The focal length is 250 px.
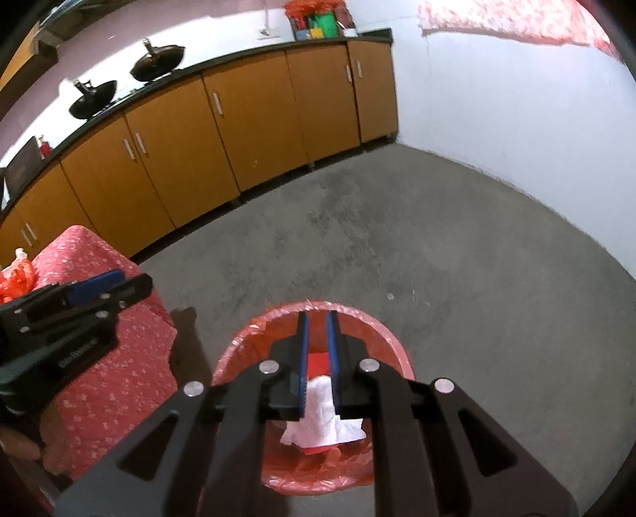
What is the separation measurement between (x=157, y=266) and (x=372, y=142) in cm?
156.4

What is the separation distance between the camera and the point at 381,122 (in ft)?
4.50

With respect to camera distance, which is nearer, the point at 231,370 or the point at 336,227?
the point at 231,370

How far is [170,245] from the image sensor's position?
1.09m

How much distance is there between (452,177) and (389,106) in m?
0.66

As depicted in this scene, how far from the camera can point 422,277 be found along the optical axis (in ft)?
2.29

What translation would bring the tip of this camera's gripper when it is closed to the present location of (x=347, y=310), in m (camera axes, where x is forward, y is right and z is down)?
(0.226, 0.044, 0.039)

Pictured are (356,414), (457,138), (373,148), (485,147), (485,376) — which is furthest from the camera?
(373,148)

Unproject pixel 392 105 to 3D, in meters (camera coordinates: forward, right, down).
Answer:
(1.329, 0.503, -1.026)

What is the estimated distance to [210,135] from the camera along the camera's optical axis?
929mm

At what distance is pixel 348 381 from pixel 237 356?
0.31m

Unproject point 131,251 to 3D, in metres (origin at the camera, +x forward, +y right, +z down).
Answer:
(0.969, -0.934, -0.043)

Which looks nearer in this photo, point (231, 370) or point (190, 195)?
point (231, 370)

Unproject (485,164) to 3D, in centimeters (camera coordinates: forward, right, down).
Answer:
(106.1, 95.1, -53.6)

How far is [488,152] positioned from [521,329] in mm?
1007

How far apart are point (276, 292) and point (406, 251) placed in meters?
0.45

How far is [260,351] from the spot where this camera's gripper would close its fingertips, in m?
0.28

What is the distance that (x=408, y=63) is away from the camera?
105.8 centimetres

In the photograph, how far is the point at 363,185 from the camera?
1151 mm

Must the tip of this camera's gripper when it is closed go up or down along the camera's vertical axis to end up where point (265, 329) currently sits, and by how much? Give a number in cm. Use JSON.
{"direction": "down", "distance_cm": 7.2}

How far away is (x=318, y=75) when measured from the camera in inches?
39.60

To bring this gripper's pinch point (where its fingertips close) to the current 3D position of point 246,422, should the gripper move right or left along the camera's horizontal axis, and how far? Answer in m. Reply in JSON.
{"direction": "left", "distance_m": 0.020}

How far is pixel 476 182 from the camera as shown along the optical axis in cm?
103.5

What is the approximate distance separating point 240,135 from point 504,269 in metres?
1.22

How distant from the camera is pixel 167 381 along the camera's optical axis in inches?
15.85

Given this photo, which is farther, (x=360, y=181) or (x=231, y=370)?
(x=360, y=181)

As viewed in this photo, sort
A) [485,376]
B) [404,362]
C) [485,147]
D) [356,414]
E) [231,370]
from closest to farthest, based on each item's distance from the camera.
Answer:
[356,414]
[404,362]
[231,370]
[485,376]
[485,147]
